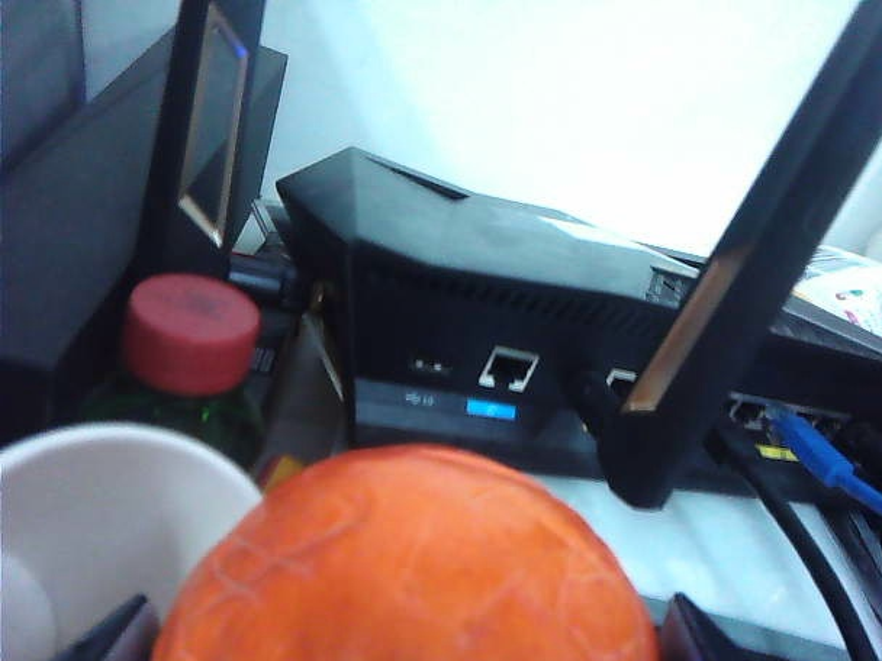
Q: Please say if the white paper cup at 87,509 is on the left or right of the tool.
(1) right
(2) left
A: 2
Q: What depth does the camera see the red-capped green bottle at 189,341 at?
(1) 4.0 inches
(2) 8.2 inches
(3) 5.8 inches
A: 3
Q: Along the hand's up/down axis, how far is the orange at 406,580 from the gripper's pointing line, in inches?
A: 0.7 inches up
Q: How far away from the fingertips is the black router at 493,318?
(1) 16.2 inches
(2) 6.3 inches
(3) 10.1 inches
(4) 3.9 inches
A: 4
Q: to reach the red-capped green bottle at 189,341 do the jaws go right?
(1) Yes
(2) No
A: 2
